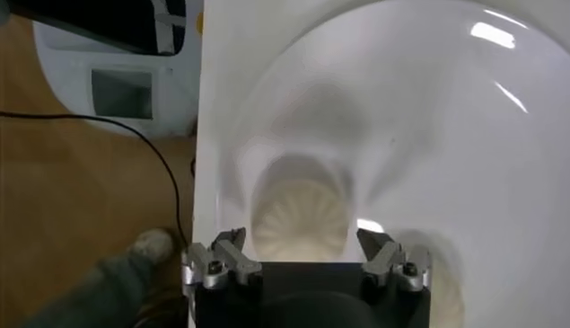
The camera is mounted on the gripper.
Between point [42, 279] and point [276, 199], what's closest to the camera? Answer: Point [276, 199].
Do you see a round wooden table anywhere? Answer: No.
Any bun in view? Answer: Yes.
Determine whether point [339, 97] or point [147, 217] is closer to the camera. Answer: Point [339, 97].
